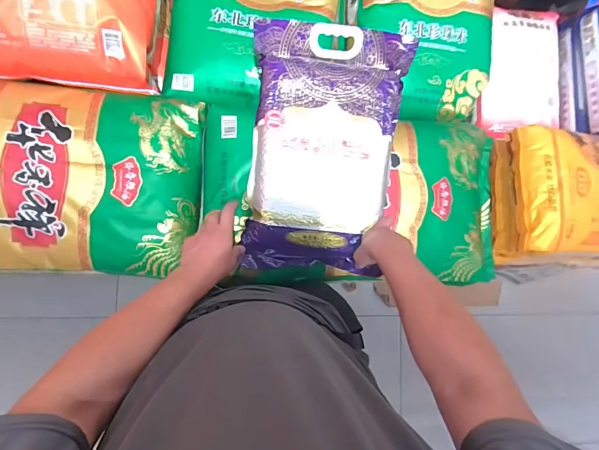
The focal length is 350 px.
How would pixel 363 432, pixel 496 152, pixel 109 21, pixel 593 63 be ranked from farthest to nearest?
pixel 593 63 > pixel 496 152 > pixel 109 21 > pixel 363 432

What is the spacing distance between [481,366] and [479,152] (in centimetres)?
60.2

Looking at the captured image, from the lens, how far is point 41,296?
6.236ft

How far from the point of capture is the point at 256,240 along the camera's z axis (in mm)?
654

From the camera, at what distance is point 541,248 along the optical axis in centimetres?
74.4

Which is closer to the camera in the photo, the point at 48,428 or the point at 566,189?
the point at 48,428

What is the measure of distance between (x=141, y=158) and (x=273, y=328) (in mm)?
462

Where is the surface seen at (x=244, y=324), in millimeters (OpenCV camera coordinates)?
(-65, 119, 414)

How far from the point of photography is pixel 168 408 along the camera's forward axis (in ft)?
0.93

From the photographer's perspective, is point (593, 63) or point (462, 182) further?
point (593, 63)

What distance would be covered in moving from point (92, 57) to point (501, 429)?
83.3cm

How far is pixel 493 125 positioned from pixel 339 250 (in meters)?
0.68

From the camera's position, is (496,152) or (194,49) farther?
(496,152)

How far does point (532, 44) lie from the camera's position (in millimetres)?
990

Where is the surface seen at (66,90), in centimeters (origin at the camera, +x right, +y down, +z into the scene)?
(-45.3, -26.0, 67.4)

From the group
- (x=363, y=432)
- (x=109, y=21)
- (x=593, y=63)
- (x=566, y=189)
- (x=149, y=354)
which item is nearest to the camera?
(x=363, y=432)

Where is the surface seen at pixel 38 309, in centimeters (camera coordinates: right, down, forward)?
(-141.6, 46.0, 188.6)

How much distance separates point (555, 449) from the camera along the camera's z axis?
276mm

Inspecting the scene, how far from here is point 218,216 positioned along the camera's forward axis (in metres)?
0.62

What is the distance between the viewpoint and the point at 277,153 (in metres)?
0.64

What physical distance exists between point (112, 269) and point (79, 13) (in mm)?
470

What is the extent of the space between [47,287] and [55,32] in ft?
5.70

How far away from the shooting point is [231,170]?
0.70 m
